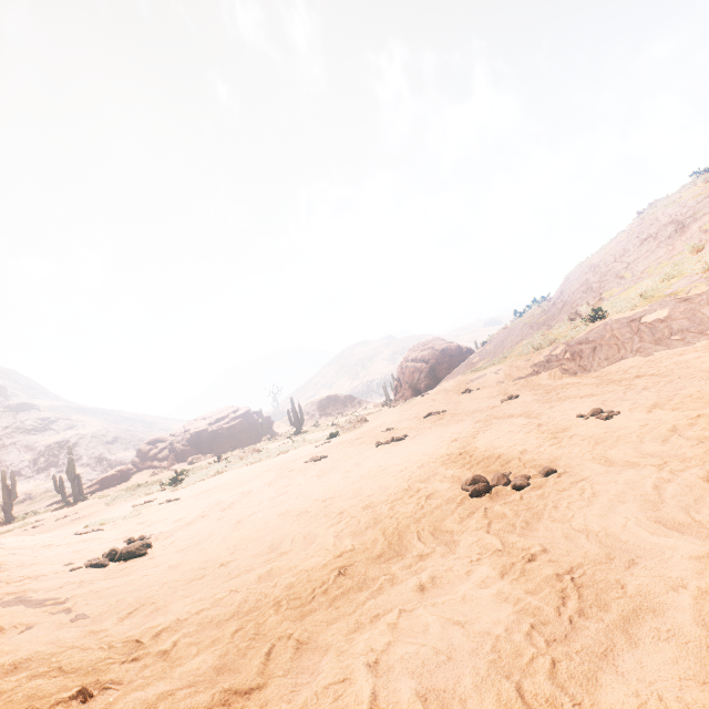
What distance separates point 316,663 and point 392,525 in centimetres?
171

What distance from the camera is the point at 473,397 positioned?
11.0 m

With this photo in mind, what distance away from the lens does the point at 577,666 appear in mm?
1088

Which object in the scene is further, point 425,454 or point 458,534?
point 425,454

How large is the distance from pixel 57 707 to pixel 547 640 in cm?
170

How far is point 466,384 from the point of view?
41.1 feet

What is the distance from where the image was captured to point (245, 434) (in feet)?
125

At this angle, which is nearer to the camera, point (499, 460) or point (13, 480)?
point (499, 460)

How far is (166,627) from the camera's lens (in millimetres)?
1926

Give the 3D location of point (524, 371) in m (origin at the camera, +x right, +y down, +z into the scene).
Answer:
(5.36, 0.54, 11.16)

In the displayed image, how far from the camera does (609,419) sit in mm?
4566

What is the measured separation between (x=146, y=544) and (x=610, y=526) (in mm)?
4963

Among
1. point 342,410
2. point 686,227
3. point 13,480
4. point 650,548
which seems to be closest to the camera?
point 650,548

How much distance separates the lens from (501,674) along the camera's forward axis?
1.14m

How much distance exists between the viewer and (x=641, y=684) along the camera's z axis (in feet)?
3.28

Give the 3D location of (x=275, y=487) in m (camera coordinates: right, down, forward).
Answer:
(-1.50, 2.52, 6.70)

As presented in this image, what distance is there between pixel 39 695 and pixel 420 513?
102 inches

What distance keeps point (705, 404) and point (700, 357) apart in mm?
3763

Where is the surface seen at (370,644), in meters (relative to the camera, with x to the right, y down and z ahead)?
(0.06, 1.16, 1.42)

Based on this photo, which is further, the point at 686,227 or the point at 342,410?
the point at 342,410

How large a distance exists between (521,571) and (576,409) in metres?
4.85

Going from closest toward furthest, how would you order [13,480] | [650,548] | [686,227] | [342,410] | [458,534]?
[650,548]
[458,534]
[686,227]
[13,480]
[342,410]

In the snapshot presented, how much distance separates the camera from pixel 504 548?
2.12m
